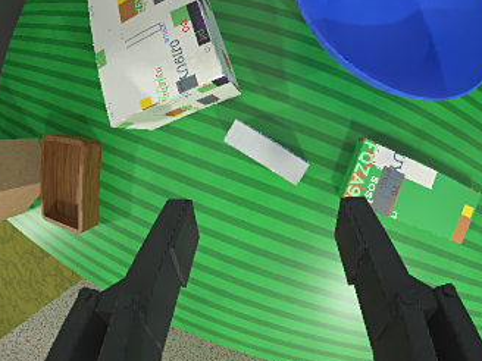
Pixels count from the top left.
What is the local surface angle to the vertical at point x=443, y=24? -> 31°
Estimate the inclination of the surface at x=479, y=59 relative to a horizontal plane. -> 75°
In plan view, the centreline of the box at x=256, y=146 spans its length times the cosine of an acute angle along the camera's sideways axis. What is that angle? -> 31°
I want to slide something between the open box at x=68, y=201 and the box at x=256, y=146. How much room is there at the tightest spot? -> 5 inches
